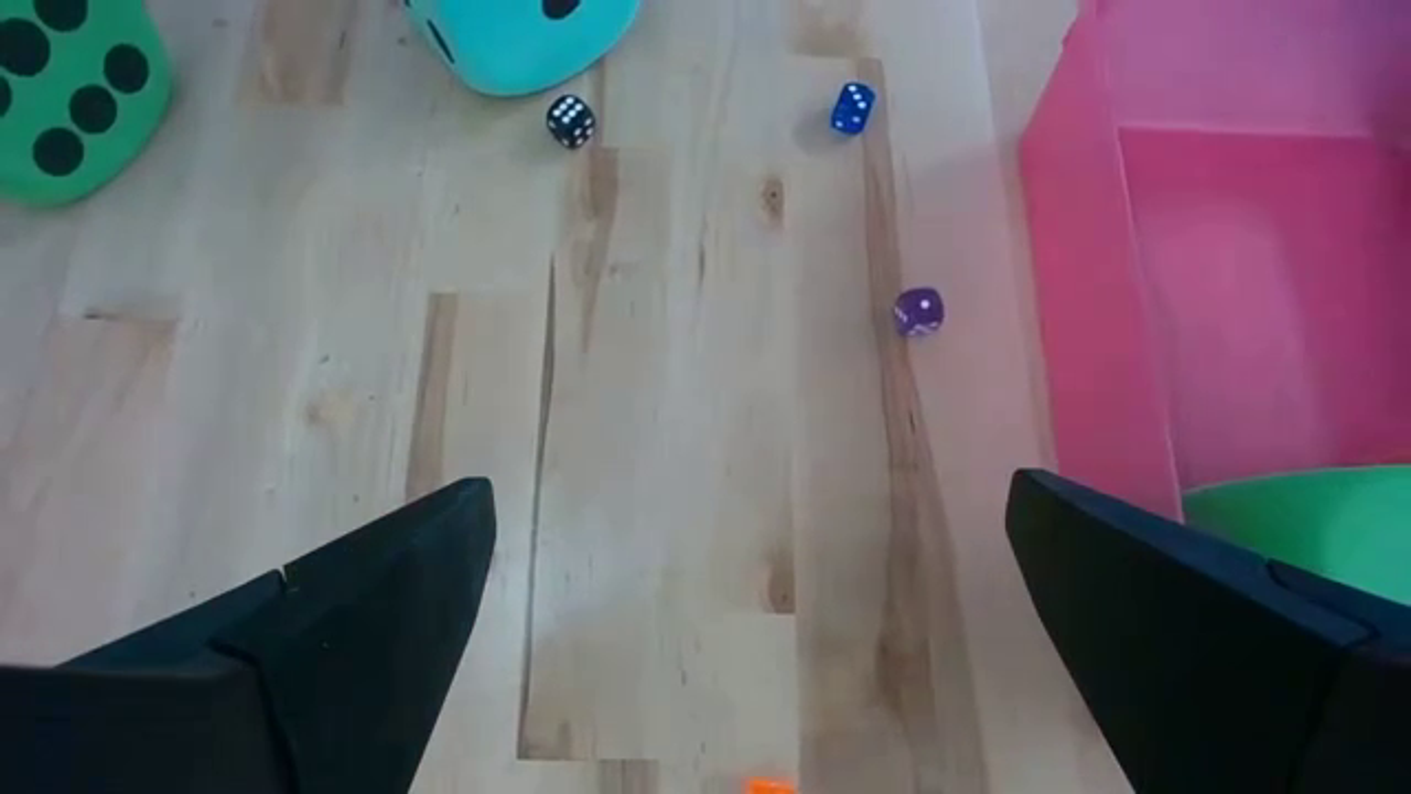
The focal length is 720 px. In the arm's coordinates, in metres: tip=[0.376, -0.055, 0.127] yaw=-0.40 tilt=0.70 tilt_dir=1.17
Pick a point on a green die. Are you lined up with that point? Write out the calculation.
Green die: at (84, 69)
Going straight down, the gripper lands at: (735, 587)
Offset right in the picture ≈ -0.219 m
Offset up in the picture ≈ 0.164 m
Picture right, in the arm's axes = (cos(yaw), sin(yaw)) = (cos(-0.40), sin(-0.40)) = (0.921, -0.389)
Picture up, in the arm's axes = (-sin(yaw), cos(yaw)) = (0.389, 0.921)
Move = offset right · picture right + offset up · picture up = -0.219 · (0.921, -0.389) + 0.164 · (0.389, 0.921) = (-0.138, 0.236) m
Target = tip + move = (0.376, -0.055) + (-0.138, 0.236) = (0.238, 0.181) m
Distance to move = √((-0.138)² + 0.236²) = 0.273 m
Lined up (within 0.02 m)? 0.273 ≥ 0.02, so no
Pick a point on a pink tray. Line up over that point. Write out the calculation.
Pink tray: at (1218, 144)
Going straight down, the gripper lands at: (735, 587)
Offset right in the picture ≈ 0.202 m
Offset up in the picture ≈ 0.177 m
Picture right, in the arm's axes = (cos(yaw), sin(yaw)) = (cos(-0.40), sin(-0.40)) = (0.921, -0.389)
Picture up, in the arm's axes = (-sin(yaw), cos(yaw)) = (0.389, 0.921)
Move = offset right · picture right + offset up · picture up = 0.202 · (0.921, -0.389) + 0.177 · (0.389, 0.921) = (0.255, 0.084) m
Target = tip + move = (0.376, -0.055) + (0.255, 0.084) = (0.631, 0.029) m
Distance to move = √(0.255² + 0.084²) = 0.268 m
Already lined up (within 0.02 m)? 0.268 ≥ 0.02, so no
